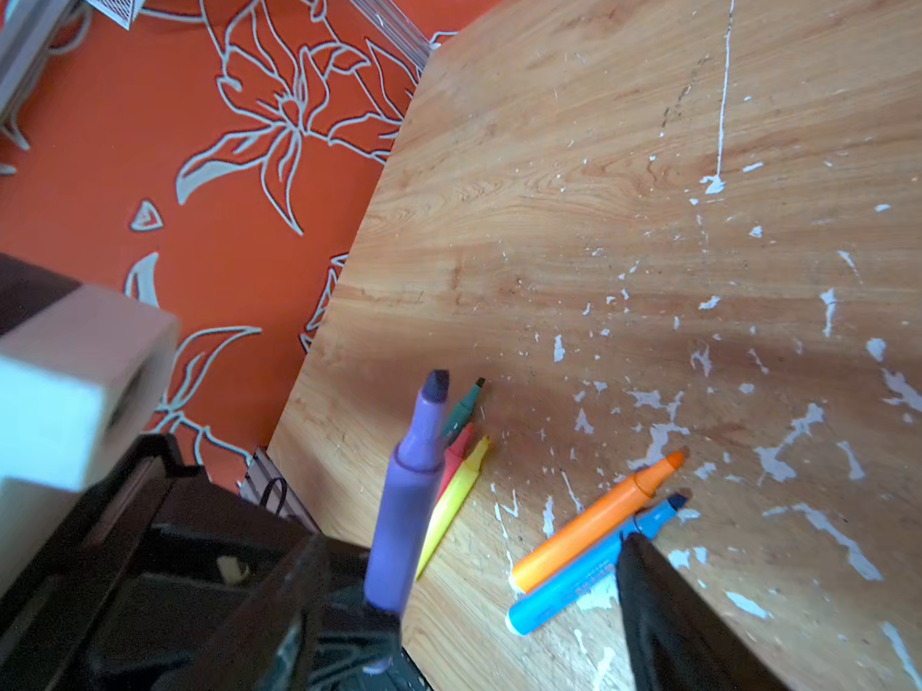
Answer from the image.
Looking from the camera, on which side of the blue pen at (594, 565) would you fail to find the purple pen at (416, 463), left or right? right
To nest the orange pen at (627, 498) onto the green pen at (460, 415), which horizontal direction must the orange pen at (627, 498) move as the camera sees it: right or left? left
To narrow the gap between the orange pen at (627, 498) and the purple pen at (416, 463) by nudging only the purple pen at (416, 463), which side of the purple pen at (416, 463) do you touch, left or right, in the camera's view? left
